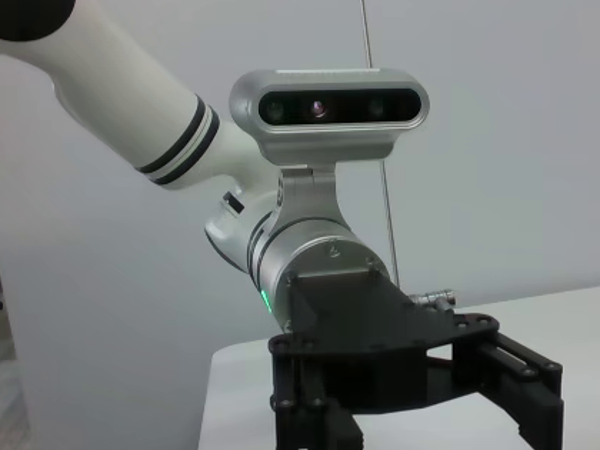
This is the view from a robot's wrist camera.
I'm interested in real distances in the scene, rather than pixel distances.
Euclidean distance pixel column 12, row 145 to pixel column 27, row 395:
10.2 in
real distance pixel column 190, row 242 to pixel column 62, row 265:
5.1 in
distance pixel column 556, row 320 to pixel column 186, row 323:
14.9 in
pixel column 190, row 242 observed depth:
35.5 in
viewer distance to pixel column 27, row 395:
36.6 in
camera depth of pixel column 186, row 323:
36.1 in
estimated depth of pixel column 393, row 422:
23.9 in
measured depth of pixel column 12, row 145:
34.7 in
